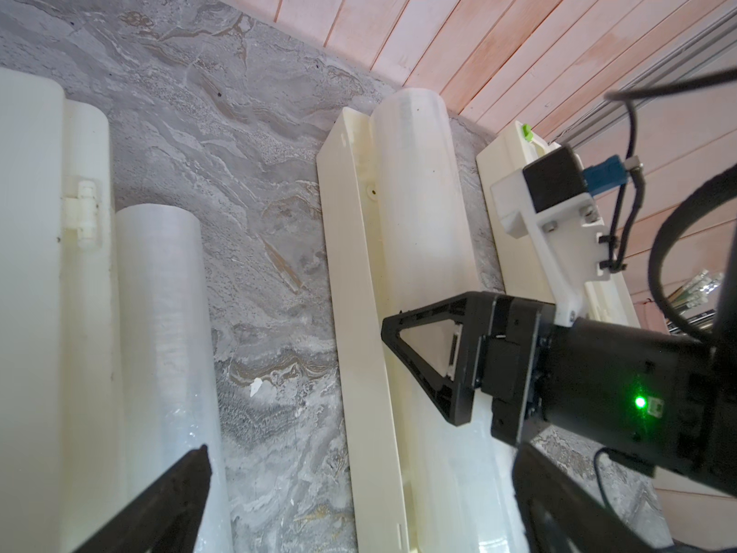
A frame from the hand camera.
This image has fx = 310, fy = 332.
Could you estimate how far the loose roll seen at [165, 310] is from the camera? 16.9cm
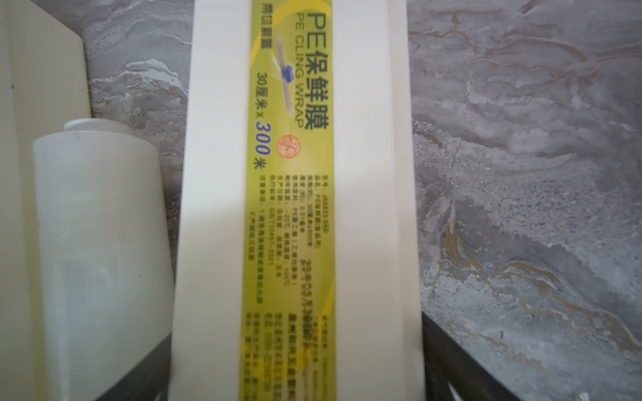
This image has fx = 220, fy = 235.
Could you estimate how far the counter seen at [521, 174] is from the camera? 15.3cm
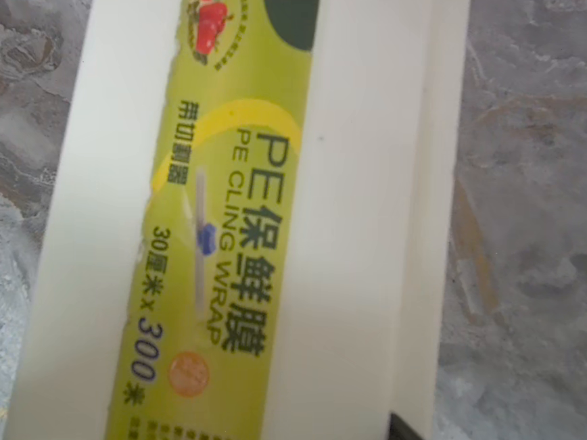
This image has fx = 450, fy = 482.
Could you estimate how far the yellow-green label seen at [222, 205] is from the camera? 9.1cm
